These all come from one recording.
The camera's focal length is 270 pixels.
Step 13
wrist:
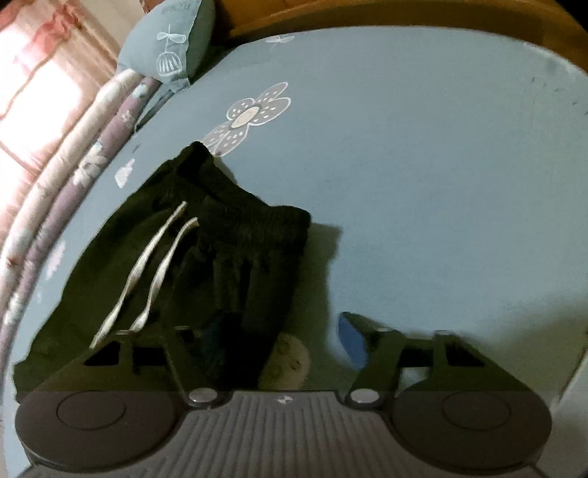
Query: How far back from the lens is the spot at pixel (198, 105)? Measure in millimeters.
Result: 516 mm
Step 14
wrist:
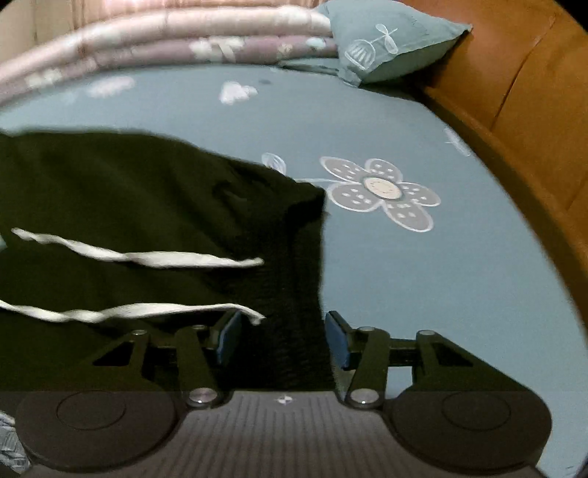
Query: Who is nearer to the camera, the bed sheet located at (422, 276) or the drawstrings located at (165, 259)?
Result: The drawstrings
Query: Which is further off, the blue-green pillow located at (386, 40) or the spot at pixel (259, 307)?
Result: The blue-green pillow located at (386, 40)
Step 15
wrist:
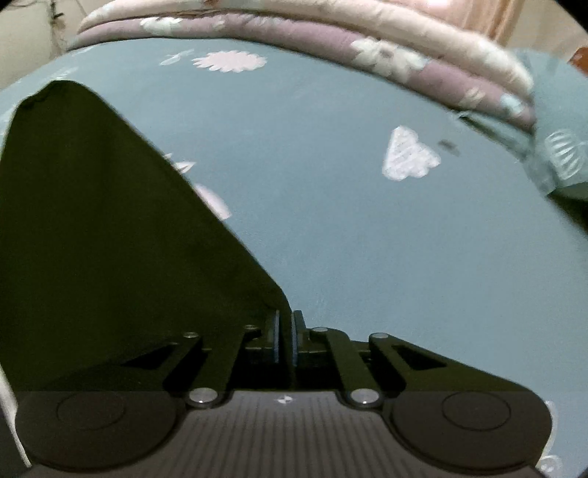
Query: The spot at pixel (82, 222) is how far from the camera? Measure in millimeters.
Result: 171 mm
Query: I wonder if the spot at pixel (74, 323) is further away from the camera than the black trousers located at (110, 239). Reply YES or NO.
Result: NO
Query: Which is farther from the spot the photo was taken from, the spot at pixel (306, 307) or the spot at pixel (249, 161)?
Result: The spot at pixel (249, 161)
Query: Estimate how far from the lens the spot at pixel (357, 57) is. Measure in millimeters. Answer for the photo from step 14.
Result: 582 mm
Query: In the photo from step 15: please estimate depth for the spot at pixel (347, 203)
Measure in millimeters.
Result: 239 mm
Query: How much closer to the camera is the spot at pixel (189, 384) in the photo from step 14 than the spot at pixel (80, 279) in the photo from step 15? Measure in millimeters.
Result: 83 mm
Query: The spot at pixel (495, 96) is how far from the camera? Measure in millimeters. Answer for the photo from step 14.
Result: 395 mm
